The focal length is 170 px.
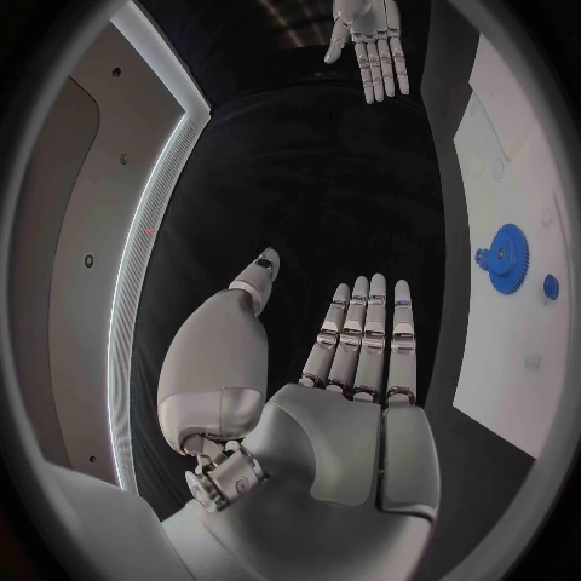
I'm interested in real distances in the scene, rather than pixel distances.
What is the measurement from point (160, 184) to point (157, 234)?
296 millimetres

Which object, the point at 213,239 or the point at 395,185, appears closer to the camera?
the point at 395,185

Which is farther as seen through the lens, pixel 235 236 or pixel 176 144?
pixel 176 144

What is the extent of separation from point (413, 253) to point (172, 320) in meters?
1.039

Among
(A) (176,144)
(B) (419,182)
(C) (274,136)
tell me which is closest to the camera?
(B) (419,182)

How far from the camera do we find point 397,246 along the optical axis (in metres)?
0.469

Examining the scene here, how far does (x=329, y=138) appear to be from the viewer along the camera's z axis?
0.534m

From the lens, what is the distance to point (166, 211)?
2.911ft

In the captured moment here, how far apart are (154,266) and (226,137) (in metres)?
0.782

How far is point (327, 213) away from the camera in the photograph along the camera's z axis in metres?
0.522

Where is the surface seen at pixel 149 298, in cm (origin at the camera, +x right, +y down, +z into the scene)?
(-89.9, 3.0, 80.2)

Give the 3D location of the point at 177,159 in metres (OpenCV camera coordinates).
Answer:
(-0.858, -0.791, 0.891)

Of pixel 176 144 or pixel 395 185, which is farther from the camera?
pixel 176 144

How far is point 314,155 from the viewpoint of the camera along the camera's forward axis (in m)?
0.544

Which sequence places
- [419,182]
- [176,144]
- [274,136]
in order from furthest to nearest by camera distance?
[176,144]
[274,136]
[419,182]

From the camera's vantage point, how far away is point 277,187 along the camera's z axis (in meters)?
0.575

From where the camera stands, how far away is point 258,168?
626 millimetres

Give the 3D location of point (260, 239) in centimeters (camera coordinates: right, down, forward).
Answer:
(-11.4, -15.0, 56.5)

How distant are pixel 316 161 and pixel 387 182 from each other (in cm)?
27.1

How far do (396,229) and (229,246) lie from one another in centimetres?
61.2

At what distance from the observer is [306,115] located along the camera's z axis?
1.937ft

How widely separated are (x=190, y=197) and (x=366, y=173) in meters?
0.904

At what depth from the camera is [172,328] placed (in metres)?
0.678
